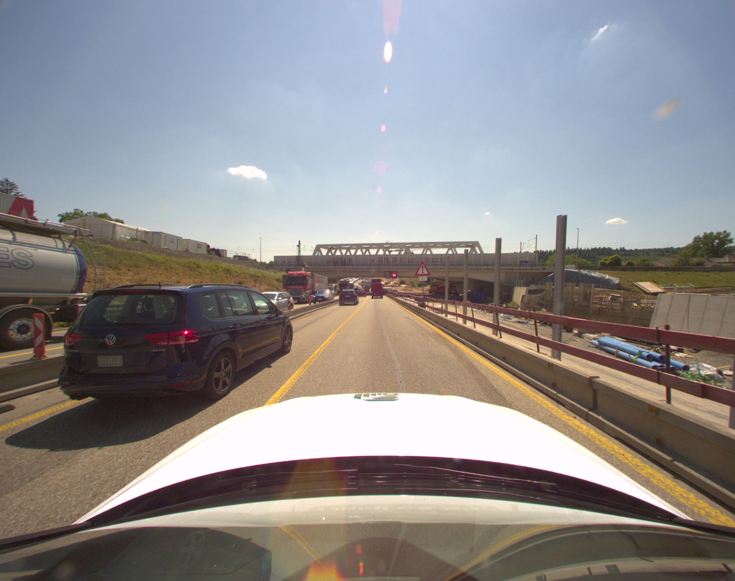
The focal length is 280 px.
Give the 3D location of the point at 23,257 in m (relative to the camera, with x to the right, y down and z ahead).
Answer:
(-9.49, -0.84, 7.46)

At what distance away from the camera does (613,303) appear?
1410 inches

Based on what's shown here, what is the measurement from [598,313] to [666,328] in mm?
44763

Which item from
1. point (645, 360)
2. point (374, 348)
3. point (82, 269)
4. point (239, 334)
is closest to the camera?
point (239, 334)

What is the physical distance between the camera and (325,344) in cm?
780

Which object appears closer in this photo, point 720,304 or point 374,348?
point 374,348

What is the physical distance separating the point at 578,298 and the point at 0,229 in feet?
177

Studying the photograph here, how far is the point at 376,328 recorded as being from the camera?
1098 cm

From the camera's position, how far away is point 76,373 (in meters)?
2.63

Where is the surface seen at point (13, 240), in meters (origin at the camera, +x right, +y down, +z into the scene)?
(-9.68, -1.28, 7.41)

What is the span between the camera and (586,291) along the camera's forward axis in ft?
126

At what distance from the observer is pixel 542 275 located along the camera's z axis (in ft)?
201

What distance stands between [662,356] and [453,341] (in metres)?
5.04

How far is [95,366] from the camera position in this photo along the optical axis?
8.54ft

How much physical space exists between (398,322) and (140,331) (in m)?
10.6

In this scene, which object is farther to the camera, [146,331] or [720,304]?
[720,304]

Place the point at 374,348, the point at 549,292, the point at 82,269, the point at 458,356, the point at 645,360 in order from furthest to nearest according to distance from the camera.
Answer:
the point at 549,292 > the point at 645,360 > the point at 82,269 > the point at 374,348 > the point at 458,356

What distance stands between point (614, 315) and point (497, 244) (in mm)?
32742

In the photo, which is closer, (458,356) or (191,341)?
(191,341)

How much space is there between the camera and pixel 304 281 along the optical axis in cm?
3319

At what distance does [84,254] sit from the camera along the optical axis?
9.03m

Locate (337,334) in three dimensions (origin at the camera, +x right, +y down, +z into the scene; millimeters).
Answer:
(-1202, 1553, 9443)

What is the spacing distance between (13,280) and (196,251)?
52372 millimetres
